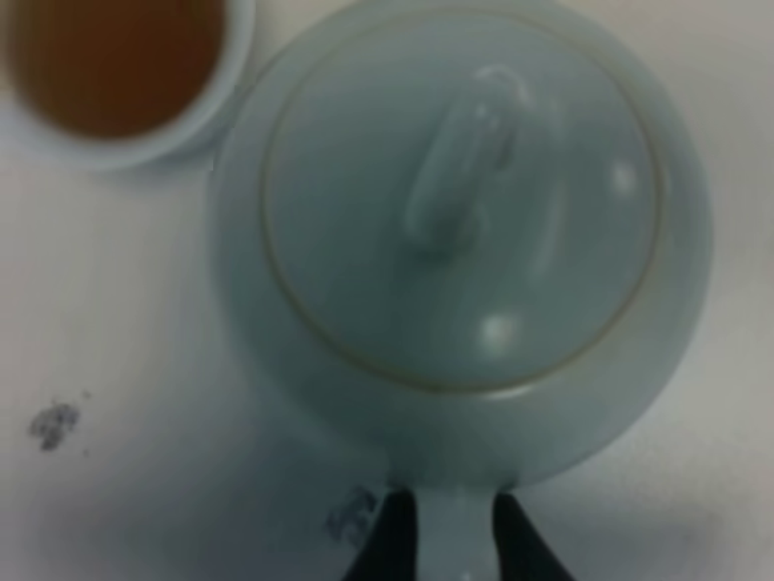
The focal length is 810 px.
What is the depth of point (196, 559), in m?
0.18
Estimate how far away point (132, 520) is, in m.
0.18
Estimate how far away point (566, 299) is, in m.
0.17
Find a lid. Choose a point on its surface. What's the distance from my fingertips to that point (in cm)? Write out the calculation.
Where the fingertips would meet: at (455, 522), depth ≈ 12.4 cm
Lid: at (460, 185), depth ≈ 16.4 cm
Ahead = object depth - fingertip depth = 16.4 - 12.4 = 4.0 cm
Right of the fingertips ≈ 0.2 cm
Down from the fingertips ≈ -5.8 cm
Distance = sqrt(ahead^2 + right^2 + down^2) = sqrt(4.0^2 + 0.2^2 + (-5.8)^2) = 7.0 cm
